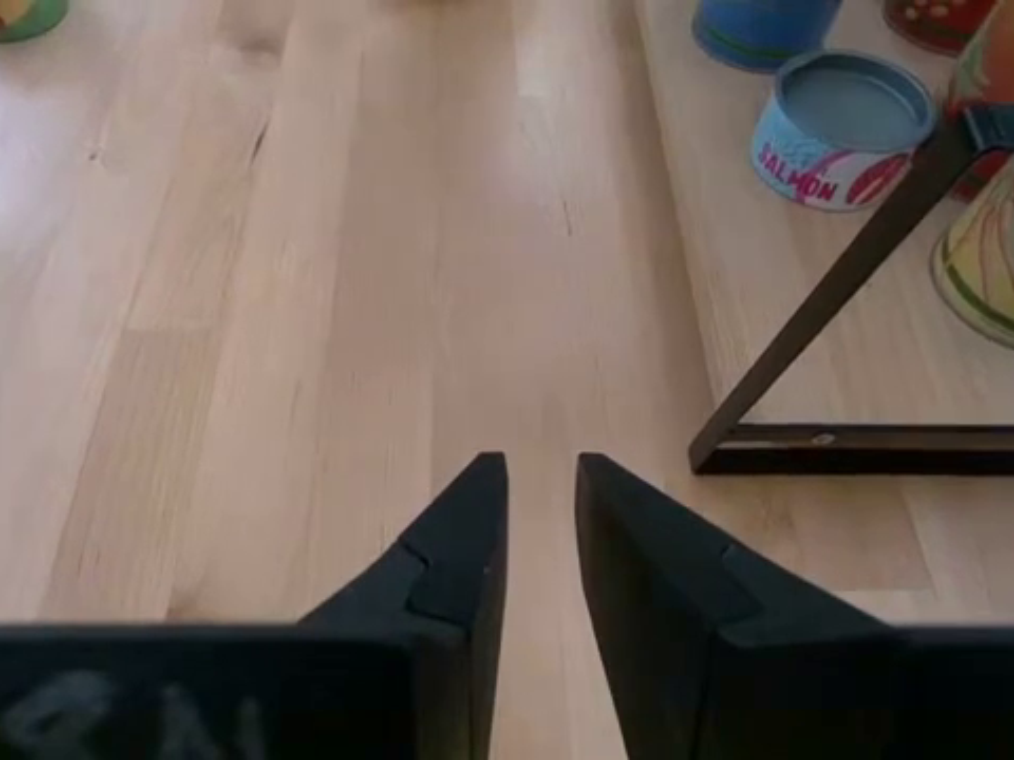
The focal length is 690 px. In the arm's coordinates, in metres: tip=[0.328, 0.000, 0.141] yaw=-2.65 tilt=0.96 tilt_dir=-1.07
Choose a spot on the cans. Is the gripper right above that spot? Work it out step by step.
Cans: pixel (837, 127)
Spot straight below the gripper: (517, 678)
Offset right in the picture ≈ 0.136 m
Offset up in the picture ≈ 0.204 m
Picture right, in the arm's axes = (cos(yaw), sin(yaw)) = (cos(-2.65), sin(-2.65)) = (-0.882, -0.472)
Picture up, in the arm's axes = (-sin(yaw), cos(yaw)) = (0.472, -0.882)
Move = offset right × picture right + offset up × picture up = 0.136 × (-0.882, -0.472) + 0.204 × (0.472, -0.882) = (-0.024, -0.244) m
New position = tip + move = (0.328, 0.000) + (-0.024, -0.244) = (0.304, -0.244) m
Length of the move = √((-0.024)² + (-0.244)²) = 0.245 m
Lined up (within 0.02 m)? 0.245 ≥ 0.02, so no
